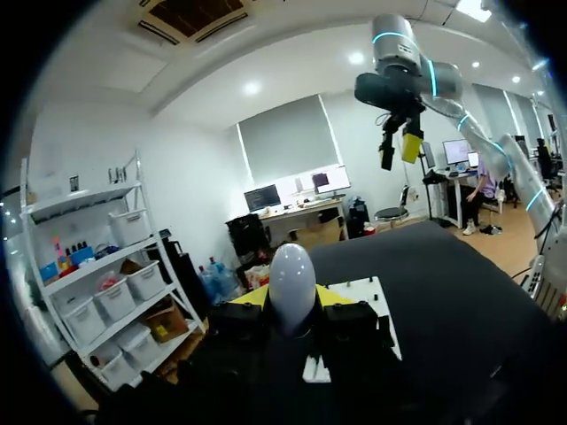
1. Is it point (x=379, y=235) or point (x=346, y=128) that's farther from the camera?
Point (x=346, y=128).
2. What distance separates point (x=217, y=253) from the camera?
8.0 feet.
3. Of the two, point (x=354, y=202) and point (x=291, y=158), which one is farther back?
Point (x=291, y=158).
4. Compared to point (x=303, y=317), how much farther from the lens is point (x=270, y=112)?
9.2 feet.
